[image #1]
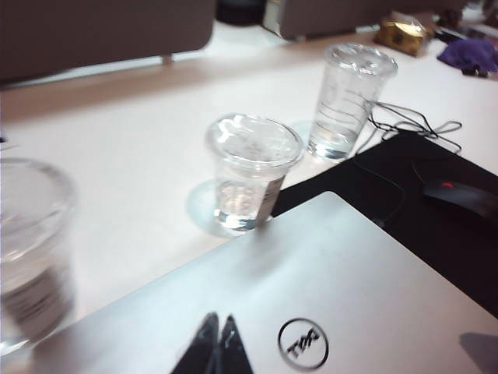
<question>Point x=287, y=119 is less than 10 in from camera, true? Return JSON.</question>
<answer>{"estimate": false}</answer>
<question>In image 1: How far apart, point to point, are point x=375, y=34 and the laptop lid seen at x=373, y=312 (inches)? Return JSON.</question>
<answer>{"estimate_in": 36.6}</answer>
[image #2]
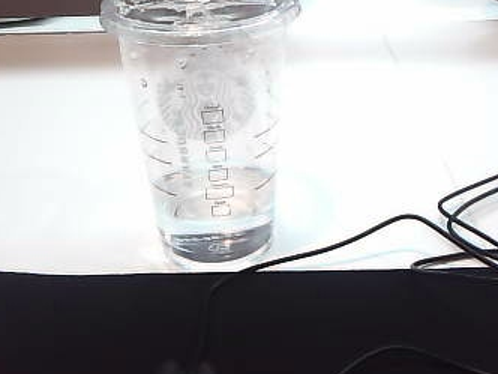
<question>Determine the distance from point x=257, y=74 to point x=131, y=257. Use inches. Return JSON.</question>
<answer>{"estimate_in": 5.4}</answer>
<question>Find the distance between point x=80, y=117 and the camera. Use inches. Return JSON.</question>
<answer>{"estimate_in": 21.4}</answer>
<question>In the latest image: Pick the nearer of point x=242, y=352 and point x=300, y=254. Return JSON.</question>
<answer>{"estimate": "point x=242, y=352"}</answer>
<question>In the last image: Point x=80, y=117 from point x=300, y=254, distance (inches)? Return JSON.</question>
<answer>{"estimate_in": 9.8}</answer>
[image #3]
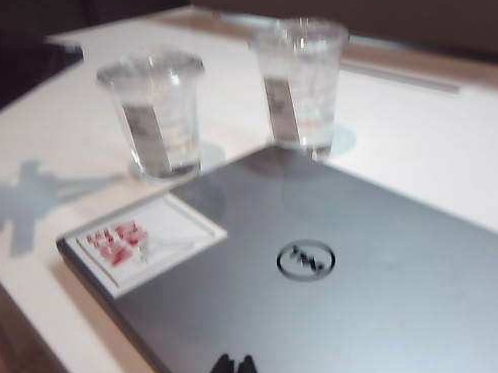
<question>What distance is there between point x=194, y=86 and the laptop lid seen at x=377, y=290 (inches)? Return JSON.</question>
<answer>{"estimate_in": 10.0}</answer>
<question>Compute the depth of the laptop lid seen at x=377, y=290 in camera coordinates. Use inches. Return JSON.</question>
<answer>{"estimate_in": 10.8}</answer>
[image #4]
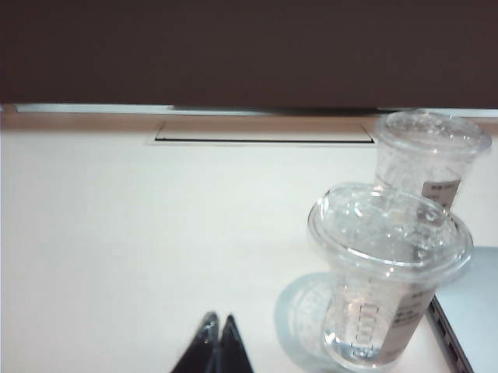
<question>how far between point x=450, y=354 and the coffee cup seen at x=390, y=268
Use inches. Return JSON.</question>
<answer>{"estimate_in": 4.7}</answer>
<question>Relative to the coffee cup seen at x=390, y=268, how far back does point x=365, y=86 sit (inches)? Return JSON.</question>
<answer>{"estimate_in": 19.3}</answer>
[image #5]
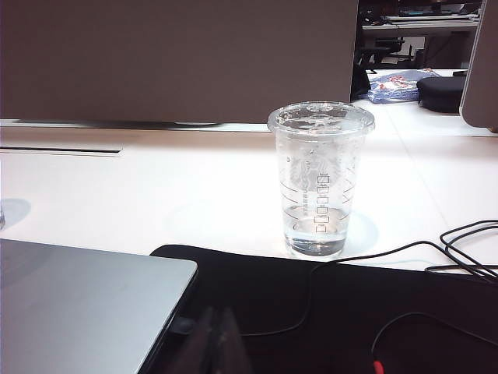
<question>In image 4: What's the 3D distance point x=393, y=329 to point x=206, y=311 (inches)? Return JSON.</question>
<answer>{"estimate_in": 5.7}</answer>
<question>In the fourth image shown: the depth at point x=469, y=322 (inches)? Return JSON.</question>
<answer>{"estimate_in": 10.1}</answer>
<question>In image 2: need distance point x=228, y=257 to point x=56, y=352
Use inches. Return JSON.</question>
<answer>{"estimate_in": 3.9}</answer>
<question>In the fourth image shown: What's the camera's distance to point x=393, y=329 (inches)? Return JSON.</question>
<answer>{"estimate_in": 8.4}</answer>
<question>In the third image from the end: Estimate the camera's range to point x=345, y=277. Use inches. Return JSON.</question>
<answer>{"estimate_in": 11.3}</answer>
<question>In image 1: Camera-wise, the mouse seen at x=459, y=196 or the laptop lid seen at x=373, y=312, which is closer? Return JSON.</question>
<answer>{"estimate": "laptop lid"}</answer>
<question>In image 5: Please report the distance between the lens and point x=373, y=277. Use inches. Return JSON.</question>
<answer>{"estimate_in": 12.9}</answer>
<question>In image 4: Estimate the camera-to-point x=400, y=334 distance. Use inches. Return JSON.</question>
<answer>{"estimate_in": 8.6}</answer>
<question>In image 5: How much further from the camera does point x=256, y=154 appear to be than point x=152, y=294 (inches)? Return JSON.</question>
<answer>{"estimate_in": 12.9}</answer>
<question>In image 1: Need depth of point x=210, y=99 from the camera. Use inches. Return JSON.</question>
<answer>{"estimate_in": 24.2}</answer>
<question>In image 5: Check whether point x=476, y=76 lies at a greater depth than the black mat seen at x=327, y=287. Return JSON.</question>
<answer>{"estimate": true}</answer>
